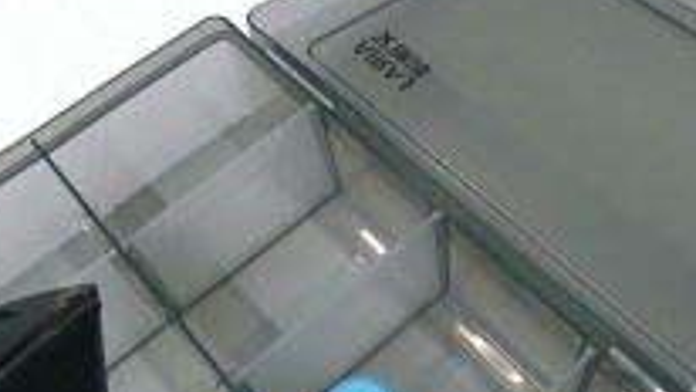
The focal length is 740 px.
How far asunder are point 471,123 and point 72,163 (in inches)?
4.60

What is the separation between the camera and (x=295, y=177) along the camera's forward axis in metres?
0.21

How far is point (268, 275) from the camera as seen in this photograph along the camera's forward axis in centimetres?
21.8

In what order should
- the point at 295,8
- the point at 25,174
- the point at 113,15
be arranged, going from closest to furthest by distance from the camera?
the point at 25,174 < the point at 295,8 < the point at 113,15

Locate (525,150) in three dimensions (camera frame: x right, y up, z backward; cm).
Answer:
(5.3, 1.3, -21.9)

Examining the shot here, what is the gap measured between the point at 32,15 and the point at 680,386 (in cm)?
26.9

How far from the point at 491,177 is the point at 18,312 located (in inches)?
6.14

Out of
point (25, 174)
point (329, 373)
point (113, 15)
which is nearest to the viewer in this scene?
point (329, 373)

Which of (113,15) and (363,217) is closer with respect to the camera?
(363,217)

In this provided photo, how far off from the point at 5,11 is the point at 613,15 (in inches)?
9.13

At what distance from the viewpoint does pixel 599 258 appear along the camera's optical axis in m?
0.20

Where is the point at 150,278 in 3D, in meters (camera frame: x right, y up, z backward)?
(-0.049, -0.021, -0.186)

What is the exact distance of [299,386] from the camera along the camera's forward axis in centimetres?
18.0

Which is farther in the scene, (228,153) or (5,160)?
(228,153)

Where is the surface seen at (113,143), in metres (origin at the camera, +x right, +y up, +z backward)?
(-0.068, 0.015, -0.220)

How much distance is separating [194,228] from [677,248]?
0.13 metres

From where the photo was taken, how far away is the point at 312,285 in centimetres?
21.4

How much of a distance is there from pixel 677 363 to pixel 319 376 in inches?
3.54

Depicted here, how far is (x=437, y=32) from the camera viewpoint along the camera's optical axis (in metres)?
0.25

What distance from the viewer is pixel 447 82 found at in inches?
9.18

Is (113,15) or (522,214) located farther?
(113,15)

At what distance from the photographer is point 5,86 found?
0.922 feet

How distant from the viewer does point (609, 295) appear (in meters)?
0.19
